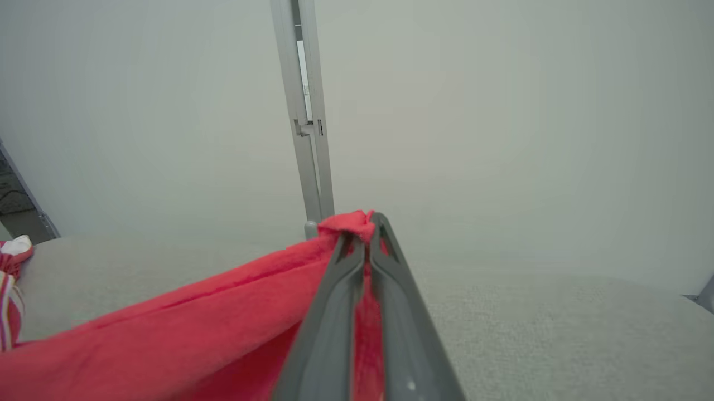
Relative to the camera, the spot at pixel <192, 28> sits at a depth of 0.557 metres.
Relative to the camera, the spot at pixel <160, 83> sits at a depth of 0.620 metres.
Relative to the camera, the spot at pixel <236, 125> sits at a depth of 0.639 metres.
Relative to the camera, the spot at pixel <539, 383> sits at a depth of 0.219 metres.
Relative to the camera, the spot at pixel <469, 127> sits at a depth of 0.558 metres.
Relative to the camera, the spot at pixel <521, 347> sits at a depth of 0.249 metres.
